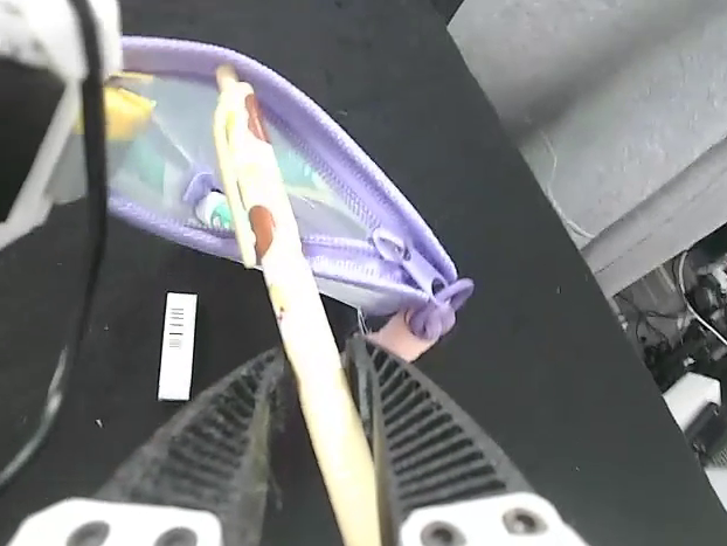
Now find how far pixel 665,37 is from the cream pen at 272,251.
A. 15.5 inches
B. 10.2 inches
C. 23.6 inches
A

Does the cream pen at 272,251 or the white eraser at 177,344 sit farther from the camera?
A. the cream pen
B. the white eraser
B

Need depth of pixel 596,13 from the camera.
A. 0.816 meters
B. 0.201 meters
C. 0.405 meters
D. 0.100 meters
C

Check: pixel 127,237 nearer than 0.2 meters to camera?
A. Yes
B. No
B

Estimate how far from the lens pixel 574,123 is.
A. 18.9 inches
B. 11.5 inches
A

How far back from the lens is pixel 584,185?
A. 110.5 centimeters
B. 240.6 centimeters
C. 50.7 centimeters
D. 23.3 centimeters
C

